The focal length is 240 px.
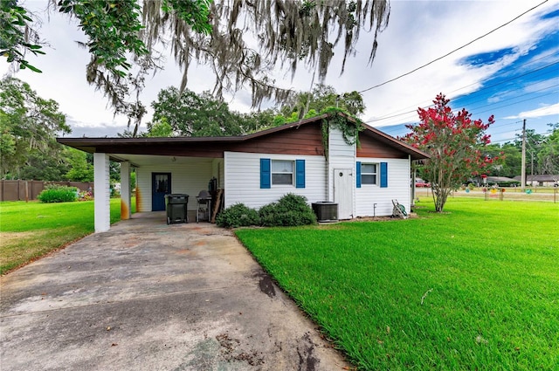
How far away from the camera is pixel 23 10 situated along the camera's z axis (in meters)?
2.35

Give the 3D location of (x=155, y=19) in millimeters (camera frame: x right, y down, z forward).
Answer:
(-1830, -2439, 3576)

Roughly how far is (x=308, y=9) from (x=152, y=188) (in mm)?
11297

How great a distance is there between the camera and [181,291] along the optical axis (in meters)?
2.97

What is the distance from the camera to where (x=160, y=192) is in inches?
481

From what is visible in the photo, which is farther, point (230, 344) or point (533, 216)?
point (533, 216)

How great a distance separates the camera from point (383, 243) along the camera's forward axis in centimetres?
515

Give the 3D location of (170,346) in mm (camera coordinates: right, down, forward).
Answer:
(-857, 1273, 1917)

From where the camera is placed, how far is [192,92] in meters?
27.2

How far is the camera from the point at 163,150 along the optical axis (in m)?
7.31

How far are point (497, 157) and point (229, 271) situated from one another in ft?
41.4

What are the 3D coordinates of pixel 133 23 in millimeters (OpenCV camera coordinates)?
(-1936, -2149, 3219)

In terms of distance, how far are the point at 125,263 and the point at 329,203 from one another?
6.06m

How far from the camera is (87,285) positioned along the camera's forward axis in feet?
10.4

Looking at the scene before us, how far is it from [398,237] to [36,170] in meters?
39.9

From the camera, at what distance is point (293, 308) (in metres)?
2.55

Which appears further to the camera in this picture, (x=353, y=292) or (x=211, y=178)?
(x=211, y=178)

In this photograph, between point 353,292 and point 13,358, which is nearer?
point 13,358

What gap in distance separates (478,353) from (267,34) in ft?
14.2

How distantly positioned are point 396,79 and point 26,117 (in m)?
25.2

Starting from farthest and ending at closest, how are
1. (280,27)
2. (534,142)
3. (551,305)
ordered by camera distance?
1. (534,142)
2. (280,27)
3. (551,305)

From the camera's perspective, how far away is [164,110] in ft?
86.9

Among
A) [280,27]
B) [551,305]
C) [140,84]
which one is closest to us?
[551,305]
